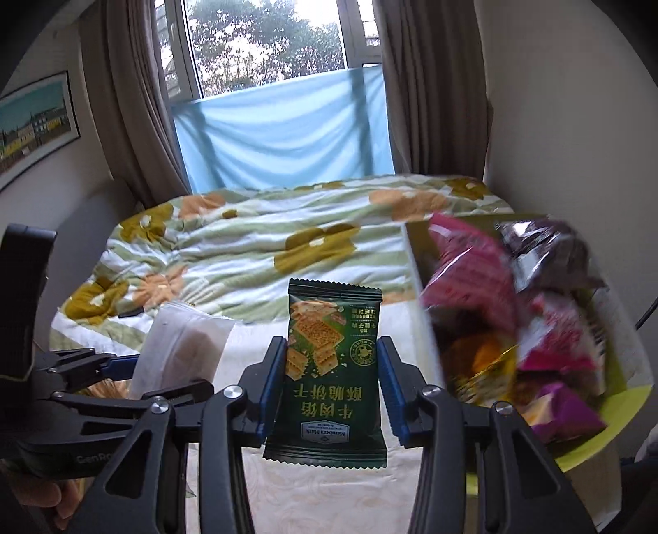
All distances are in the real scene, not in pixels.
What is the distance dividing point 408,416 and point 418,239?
27.1 centimetres

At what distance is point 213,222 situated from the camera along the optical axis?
3.237 ft

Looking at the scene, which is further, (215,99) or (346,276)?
(215,99)

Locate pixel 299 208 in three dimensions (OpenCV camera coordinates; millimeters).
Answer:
(-129, -288, 990)

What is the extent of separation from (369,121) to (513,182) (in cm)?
85.0

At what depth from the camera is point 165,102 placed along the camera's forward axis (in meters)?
0.909

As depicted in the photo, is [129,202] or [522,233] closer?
[522,233]

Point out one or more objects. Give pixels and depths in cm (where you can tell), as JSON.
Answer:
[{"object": "green cracker packet", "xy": [329, 370], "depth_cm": 10.0}, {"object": "yellow snack box", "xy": [609, 436]}]

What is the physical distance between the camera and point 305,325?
0.108 metres

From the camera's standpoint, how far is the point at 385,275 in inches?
26.27

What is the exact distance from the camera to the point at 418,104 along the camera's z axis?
0.978 m

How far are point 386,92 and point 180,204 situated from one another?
116.4cm

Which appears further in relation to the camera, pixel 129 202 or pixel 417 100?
pixel 129 202

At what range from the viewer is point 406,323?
0.348m

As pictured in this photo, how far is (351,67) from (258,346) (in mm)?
1439

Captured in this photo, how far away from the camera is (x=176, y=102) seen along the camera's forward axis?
1.004 metres

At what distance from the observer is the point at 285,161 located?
1.362 m

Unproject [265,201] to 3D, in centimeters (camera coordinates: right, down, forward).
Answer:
(-29.5, -34.8, 106.2)
